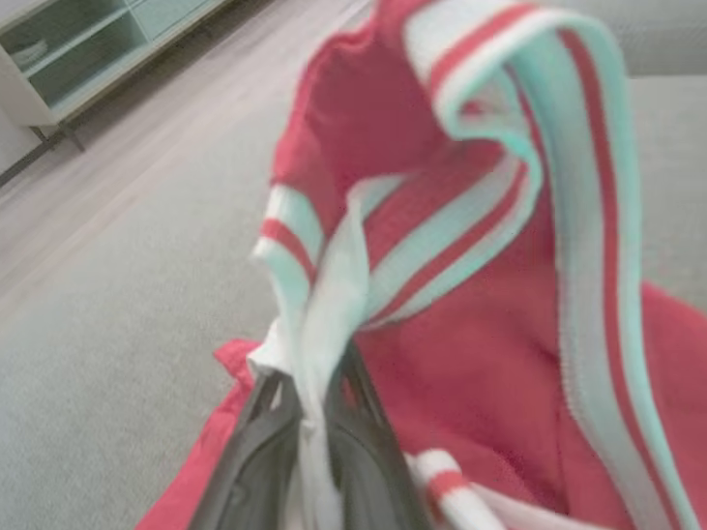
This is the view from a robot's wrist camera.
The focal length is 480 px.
farther from viewpoint the spot at pixel x=9, y=499 vs the spot at pixel x=132, y=187 = The spot at pixel x=132, y=187.
farther from viewpoint the spot at pixel x=12, y=165 vs the spot at pixel x=277, y=10 = The spot at pixel x=277, y=10.
farther from viewpoint the spot at pixel x=343, y=19 vs the spot at pixel x=119, y=378 = The spot at pixel x=343, y=19.
the spot at pixel x=210, y=112 camera distance = 1.71 meters.
measured distance the spot at pixel x=277, y=10 to the spot at pixel x=343, y=19 = 0.67 meters.
dist the spot at pixel x=119, y=378 to the spot at pixel x=132, y=187 = 1.36 meters.
3D distance between the spot at pixel x=12, y=165 and the spot at pixel x=9, y=499 = 2.22 meters.
